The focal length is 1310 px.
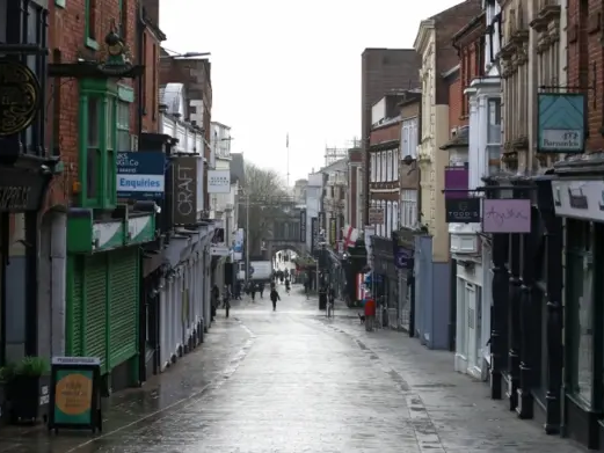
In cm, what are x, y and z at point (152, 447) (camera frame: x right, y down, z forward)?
(-209, 310, 1838)

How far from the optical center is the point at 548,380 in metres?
22.2

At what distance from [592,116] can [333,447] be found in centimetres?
642

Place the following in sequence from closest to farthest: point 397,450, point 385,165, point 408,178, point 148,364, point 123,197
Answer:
point 397,450 → point 123,197 → point 148,364 → point 408,178 → point 385,165

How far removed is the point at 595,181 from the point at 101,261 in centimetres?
1226

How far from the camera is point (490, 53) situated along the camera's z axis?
35.9 meters

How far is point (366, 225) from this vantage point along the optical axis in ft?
262

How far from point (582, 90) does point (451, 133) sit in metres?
26.7

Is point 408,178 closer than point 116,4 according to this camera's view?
No

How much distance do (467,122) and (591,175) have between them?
82.3 ft

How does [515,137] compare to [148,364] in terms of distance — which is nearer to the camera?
[515,137]

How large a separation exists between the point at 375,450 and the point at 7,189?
21.5ft

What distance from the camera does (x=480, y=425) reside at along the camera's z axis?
75.5 ft

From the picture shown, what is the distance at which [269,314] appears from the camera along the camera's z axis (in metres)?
76.1

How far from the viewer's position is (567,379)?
70.8 ft

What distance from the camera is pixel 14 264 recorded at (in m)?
21.7

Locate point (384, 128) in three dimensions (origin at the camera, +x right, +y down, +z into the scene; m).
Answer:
(4.44, -5.32, 70.87)

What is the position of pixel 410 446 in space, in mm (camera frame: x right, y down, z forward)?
(1596, 3225, 19215)

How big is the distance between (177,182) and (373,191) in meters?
36.1

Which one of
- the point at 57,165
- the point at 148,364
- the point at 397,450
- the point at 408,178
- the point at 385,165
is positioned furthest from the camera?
the point at 385,165

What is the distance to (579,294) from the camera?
69.3ft

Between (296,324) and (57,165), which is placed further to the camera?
(296,324)

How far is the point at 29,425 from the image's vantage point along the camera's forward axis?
19.7m
